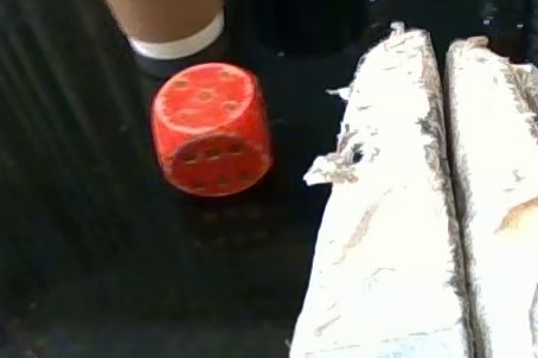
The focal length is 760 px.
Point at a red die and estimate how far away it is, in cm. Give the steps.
Location: (212, 129)
Edges: (202, 63), (219, 197)
Span in the image = √((219 − 202)² + (197 − 63)²) = 135 px
Physical span ≈ 6.7 cm
Distance from the camera = focal length × physical span ÷ span in the image = 760 × 6.7 ÷ 135 = 37.7 cm
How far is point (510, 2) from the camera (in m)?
0.478
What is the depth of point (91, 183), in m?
0.395
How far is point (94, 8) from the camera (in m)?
0.503
